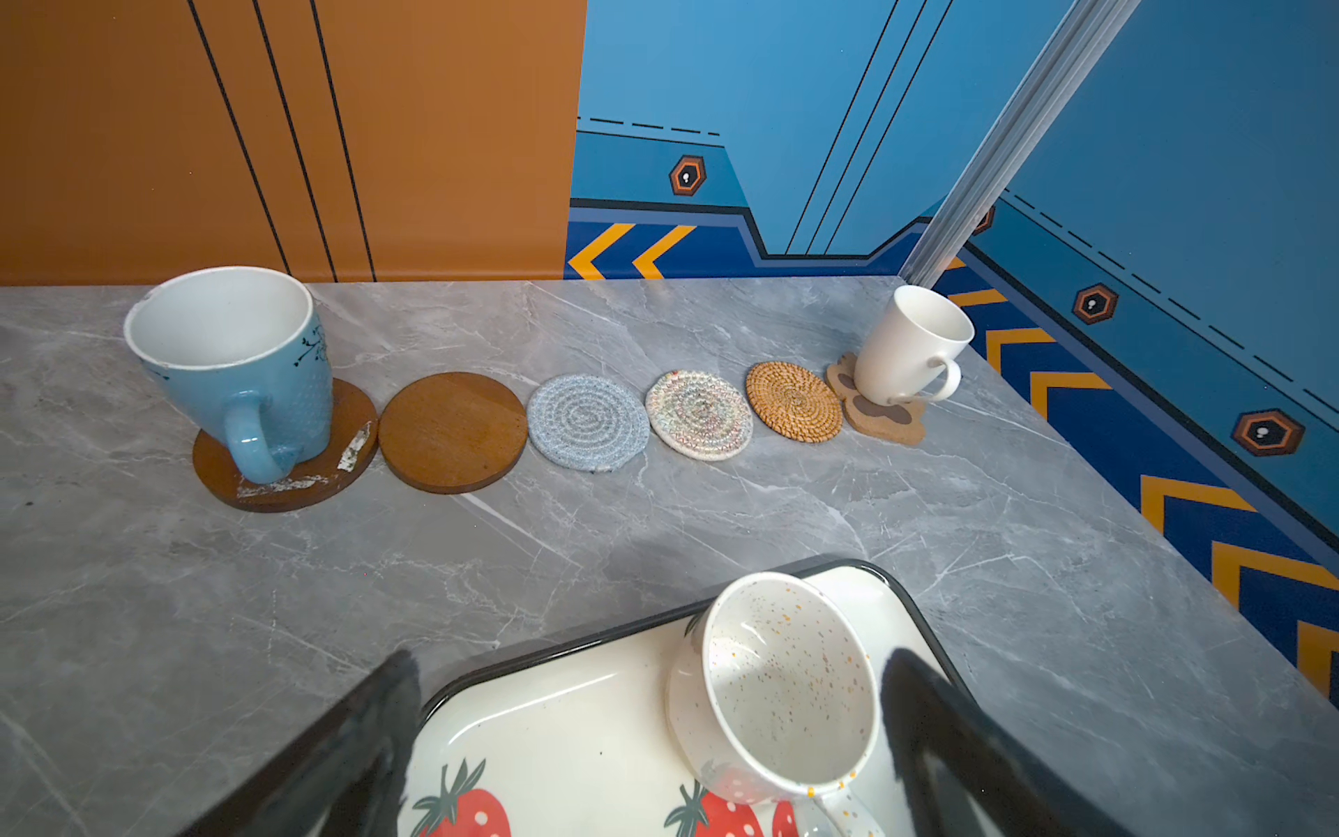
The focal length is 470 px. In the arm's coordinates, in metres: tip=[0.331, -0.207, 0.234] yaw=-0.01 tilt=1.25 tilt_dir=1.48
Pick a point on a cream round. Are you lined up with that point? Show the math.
Cream round: pixel (699, 413)
Going straight down, the gripper lands at: (549, 818)
Gap right in the picture ≈ 0.099 m
Gap up in the picture ≈ 0.283 m
Picture right, in the arm's axes = (cos(yaw), sin(yaw)) = (cos(-0.01), sin(-0.01)) = (1.000, -0.010)
Picture up, in the arm's axes = (-sin(yaw), cos(yaw)) = (0.010, 1.000)
Move = gap right × picture right + gap up × picture up = 0.099 × (1.000, -0.010) + 0.283 × (0.010, 1.000) = (0.102, 0.282) m
Goal = tip + move = (0.331, -0.207) + (0.102, 0.282) = (0.433, 0.075) m
Length of the move = √(0.102² + 0.282²) = 0.300 m
Lined up (within 0.02 m)? 0.300 ≥ 0.02, so no
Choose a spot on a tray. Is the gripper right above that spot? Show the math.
Tray: pixel (572, 724)
Going straight down, the gripper lands at: (549, 818)
Gap right in the picture ≈ 0.008 m
Gap up in the picture ≈ 0.040 m
Picture right, in the arm's axes = (cos(yaw), sin(yaw)) = (cos(-0.01), sin(-0.01)) = (1.000, -0.010)
Picture up, in the arm's axes = (-sin(yaw), cos(yaw)) = (0.010, 1.000)
Move = gap right × picture right + gap up × picture up = 0.008 × (1.000, -0.010) + 0.040 × (0.010, 1.000) = (0.008, 0.040) m
Goal = tip + move = (0.331, -0.207) + (0.008, 0.040) = (0.339, -0.167) m
Length of the move = √(0.008² + 0.040²) = 0.041 m
Lined up (within 0.02 m)? 0.041 ≥ 0.02, so no
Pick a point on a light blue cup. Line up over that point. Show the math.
Light blue cup: pixel (239, 363)
Going straight down, the gripper lands at: (549, 818)
Gap right in the picture ≈ -0.192 m
Gap up in the picture ≈ 0.158 m
Picture right, in the arm's axes = (cos(yaw), sin(yaw)) = (cos(-0.01), sin(-0.01)) = (1.000, -0.010)
Picture up, in the arm's axes = (-sin(yaw), cos(yaw)) = (0.010, 1.000)
Move = gap right × picture right + gap up × picture up = -0.192 × (1.000, -0.010) + 0.158 × (0.010, 1.000) = (-0.190, 0.160) m
Goal = tip + move = (0.331, -0.207) + (-0.190, 0.160) = (0.141, -0.047) m
Length of the move = √((-0.190)² + 0.160²) = 0.248 m
Lined up to begin with (within 0.02 m)? 0.248 ≥ 0.02, so no
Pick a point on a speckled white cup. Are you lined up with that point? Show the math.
Speckled white cup: pixel (787, 696)
Going straight down, the gripper lands at: (549, 818)
Gap right in the picture ≈ 0.138 m
Gap up in the picture ≈ 0.057 m
Picture right, in the arm's axes = (cos(yaw), sin(yaw)) = (cos(-0.01), sin(-0.01)) = (1.000, -0.010)
Picture up, in the arm's axes = (-sin(yaw), cos(yaw)) = (0.010, 1.000)
Move = gap right × picture right + gap up × picture up = 0.138 × (1.000, -0.010) + 0.057 × (0.010, 1.000) = (0.139, 0.056) m
Goal = tip + move = (0.331, -0.207) + (0.139, 0.056) = (0.470, -0.151) m
Length of the move = √(0.139² + 0.056²) = 0.150 m
Lined up (within 0.02 m)? 0.150 ≥ 0.02, so no
